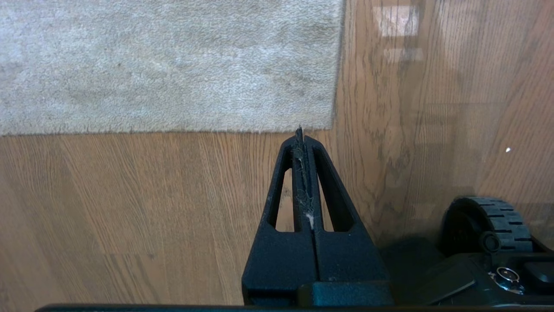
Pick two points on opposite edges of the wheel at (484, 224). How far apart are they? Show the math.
Actual size: about 13.2 cm
Endpoints: (442, 227), (523, 223)
Apparent size = sqrt((523 - 442)^2 + (227 - 223)^2) = 81 px
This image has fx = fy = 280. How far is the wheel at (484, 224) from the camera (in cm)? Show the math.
Distance = focal length * actual size / apparent size = 280 * 13.2 / 81 = 45.6 cm
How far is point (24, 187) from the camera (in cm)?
56.4
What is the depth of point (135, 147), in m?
0.51
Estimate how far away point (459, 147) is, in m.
0.49
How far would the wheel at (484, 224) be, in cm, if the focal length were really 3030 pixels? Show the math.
Distance = focal length * actual size / apparent size = 3030 * 13.2 / 81 = 493.8 cm
